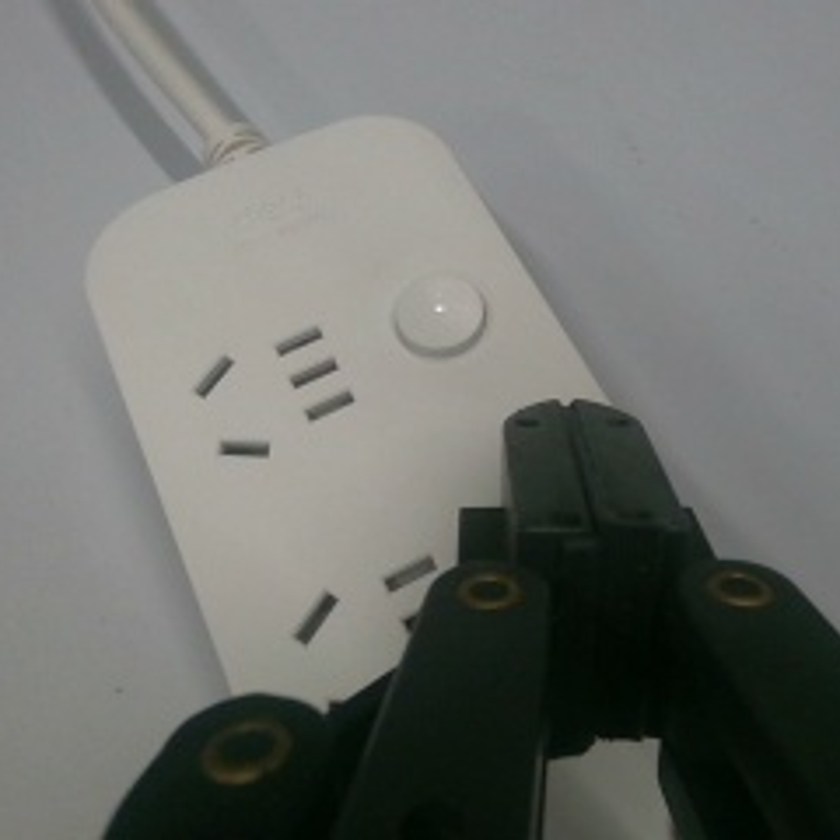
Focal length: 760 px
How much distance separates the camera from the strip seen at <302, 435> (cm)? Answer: Looks like 11.6 centimetres.
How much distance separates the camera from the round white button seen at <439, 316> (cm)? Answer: Looks like 12.2 centimetres.
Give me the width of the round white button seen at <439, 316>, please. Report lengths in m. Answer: I'd say 0.015 metres.
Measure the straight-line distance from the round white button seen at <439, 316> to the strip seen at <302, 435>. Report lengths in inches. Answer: The distance is about 1.1 inches.
